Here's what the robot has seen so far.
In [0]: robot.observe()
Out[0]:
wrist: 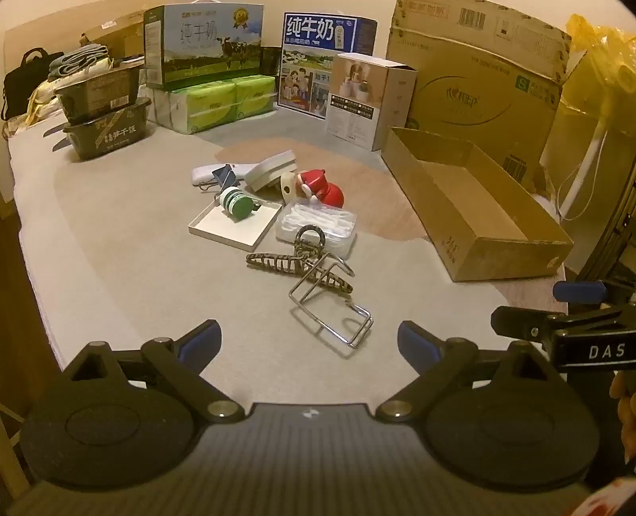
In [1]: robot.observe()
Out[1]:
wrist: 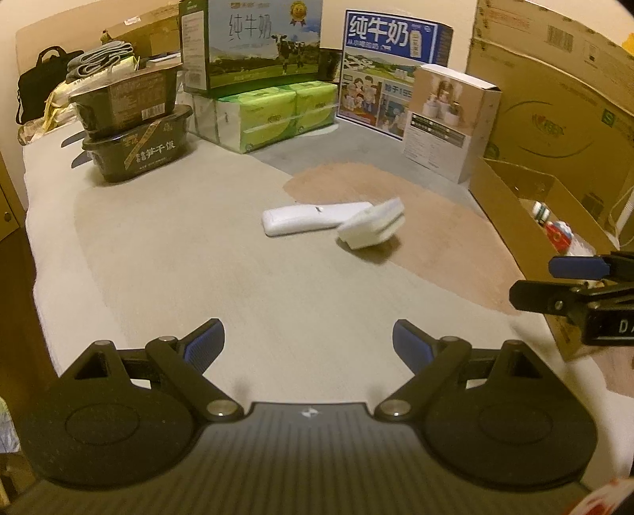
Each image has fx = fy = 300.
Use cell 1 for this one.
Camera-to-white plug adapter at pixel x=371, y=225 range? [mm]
roughly 282 mm
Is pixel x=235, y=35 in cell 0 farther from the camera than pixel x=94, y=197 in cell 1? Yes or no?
yes
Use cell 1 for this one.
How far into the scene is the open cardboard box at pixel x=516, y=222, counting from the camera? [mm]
roughly 326 mm
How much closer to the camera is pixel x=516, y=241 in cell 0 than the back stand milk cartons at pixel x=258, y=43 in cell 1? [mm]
154 mm
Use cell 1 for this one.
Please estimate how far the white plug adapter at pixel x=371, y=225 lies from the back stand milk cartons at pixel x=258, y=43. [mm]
roughly 413 mm
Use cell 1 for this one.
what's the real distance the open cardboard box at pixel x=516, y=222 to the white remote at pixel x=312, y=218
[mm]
roughly 274 mm
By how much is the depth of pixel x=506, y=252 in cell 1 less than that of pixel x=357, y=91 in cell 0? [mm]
179 mm
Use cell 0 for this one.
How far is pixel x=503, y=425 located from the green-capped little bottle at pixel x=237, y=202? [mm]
roughly 335 mm
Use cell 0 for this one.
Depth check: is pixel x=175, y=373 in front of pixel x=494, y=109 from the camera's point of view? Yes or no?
yes
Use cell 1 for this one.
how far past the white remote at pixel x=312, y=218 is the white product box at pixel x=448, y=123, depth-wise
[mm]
roughly 88 mm
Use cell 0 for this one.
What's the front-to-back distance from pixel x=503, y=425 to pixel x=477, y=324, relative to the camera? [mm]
roughly 230 mm
